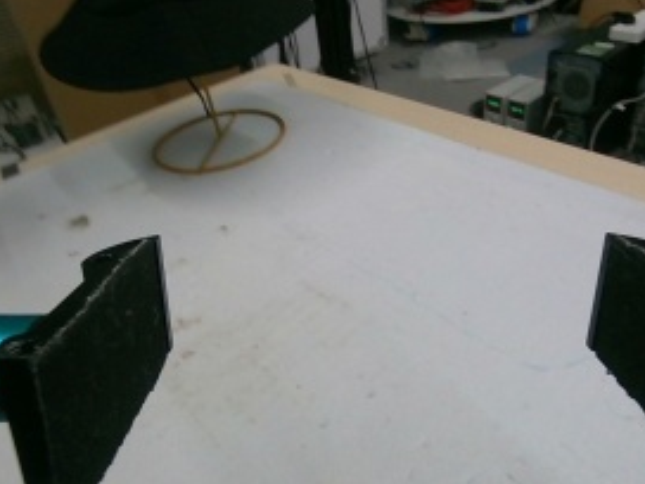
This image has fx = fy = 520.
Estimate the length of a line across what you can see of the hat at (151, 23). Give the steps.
Real size ≈ 22.3 cm
Opposite edges: (60, 23), (297, 23)
Size in pixels = 297 − 60 = 237 px
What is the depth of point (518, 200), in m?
0.436
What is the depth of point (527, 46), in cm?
264.2
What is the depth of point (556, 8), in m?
3.010
